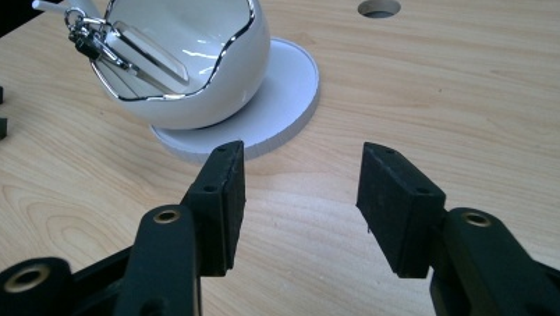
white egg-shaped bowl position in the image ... (191, 59)
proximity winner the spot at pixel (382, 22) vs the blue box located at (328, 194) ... Blue box not visible.
